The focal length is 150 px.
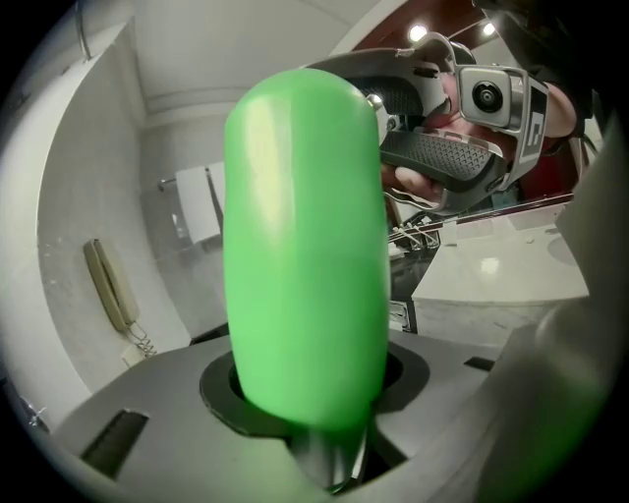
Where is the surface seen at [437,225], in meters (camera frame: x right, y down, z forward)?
(0.800, -0.129, 0.781)

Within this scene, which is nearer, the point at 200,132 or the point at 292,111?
the point at 292,111

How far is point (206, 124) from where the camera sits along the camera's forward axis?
0.649 metres

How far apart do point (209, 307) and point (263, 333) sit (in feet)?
2.546

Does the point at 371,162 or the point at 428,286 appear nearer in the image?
the point at 371,162

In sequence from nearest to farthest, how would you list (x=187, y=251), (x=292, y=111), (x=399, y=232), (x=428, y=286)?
(x=292, y=111)
(x=428, y=286)
(x=187, y=251)
(x=399, y=232)

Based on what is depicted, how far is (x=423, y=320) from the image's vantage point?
1.566ft

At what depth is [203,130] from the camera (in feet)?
2.099

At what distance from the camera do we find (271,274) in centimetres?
4.2

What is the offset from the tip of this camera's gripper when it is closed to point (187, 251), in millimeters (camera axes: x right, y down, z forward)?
(-601, -27, 460)

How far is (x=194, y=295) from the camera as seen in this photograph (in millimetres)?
561

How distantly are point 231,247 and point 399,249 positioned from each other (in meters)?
1.098

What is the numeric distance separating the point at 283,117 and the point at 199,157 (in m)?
0.965

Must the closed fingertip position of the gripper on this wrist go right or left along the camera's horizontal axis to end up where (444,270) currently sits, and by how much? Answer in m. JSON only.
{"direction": "right", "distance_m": 0.577}

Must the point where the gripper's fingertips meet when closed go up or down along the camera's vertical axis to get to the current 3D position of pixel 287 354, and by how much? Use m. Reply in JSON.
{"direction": "up", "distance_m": 0.018}

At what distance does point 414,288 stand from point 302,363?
26.06 inches

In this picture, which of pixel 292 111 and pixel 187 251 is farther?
pixel 187 251

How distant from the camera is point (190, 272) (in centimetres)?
56.6

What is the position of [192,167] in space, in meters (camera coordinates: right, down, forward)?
(-0.650, -0.420, 0.604)

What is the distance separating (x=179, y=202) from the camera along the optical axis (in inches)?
22.17

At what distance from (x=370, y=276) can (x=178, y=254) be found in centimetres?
81.9

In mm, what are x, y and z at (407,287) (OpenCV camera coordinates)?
(404, 181, 561)

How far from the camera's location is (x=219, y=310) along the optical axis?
2.006 feet

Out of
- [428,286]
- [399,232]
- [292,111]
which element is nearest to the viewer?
[292,111]

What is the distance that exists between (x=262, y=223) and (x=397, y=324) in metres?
0.740

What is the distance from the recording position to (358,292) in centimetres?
4.5

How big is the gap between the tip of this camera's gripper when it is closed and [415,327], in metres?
0.663
